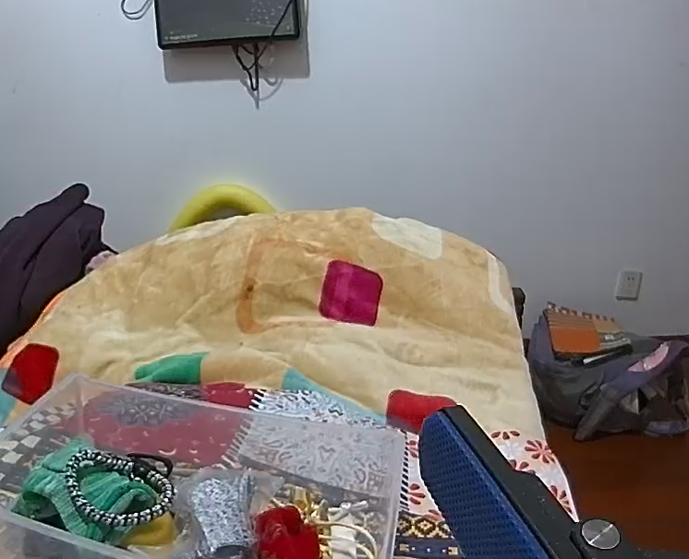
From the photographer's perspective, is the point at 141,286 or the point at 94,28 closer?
the point at 141,286

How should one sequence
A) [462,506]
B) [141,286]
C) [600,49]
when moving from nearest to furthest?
[462,506] → [141,286] → [600,49]

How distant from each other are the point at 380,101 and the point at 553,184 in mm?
562

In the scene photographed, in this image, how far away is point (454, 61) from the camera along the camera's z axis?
1.48 meters

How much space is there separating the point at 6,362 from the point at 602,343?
1350 millimetres

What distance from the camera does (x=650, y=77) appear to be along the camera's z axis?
4.814 feet

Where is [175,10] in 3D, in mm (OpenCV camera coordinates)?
(-421, -726, 1365)

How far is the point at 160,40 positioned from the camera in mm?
1398

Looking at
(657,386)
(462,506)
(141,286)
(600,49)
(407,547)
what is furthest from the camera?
(600,49)

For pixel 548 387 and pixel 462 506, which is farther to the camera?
pixel 548 387

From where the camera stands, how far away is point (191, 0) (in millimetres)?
1356

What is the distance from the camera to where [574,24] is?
1.43 metres

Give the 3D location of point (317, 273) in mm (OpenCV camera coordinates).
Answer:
(-39, -9, 817)

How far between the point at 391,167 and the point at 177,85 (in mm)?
650

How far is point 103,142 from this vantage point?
5.177 feet

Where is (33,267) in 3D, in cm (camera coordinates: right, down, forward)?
(-52.5, -1.9, 87.1)

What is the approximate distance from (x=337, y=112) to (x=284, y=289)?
0.88 meters

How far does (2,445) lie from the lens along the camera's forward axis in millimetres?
310

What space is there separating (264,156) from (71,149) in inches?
23.98

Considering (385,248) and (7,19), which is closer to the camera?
(385,248)

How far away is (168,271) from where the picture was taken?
0.84 metres

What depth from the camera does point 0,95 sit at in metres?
1.51

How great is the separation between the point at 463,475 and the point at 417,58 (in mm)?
1527
